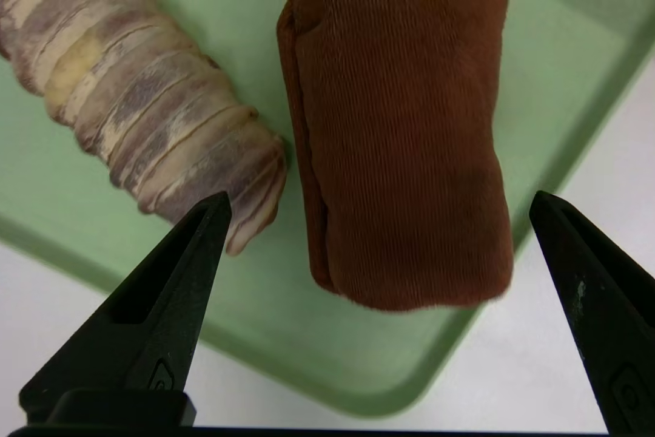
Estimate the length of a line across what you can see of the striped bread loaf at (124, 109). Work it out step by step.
Physical span ≈ 6.5 cm
Edge pixels: (82, 150), (196, 43)
Span in the image = √((196 - 82)² + (150 - 43)²) = 156 px
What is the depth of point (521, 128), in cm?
18.2
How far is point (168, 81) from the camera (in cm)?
14.8
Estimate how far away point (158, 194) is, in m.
0.16
